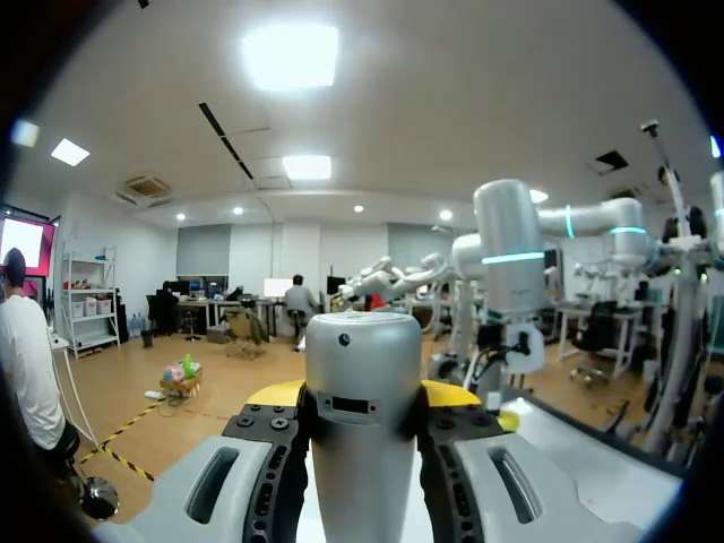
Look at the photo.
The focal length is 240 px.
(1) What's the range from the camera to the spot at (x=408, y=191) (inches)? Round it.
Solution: 148 in, roughly.
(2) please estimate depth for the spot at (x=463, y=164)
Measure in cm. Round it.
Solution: That's 272 cm.
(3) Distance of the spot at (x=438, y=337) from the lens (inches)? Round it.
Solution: The spot at (x=438, y=337) sits about 182 in away.
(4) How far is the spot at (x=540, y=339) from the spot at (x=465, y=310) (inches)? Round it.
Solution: They're about 76 in apart.
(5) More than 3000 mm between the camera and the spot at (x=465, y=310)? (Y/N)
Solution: N
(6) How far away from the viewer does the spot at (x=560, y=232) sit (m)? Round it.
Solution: It's 0.54 m away.
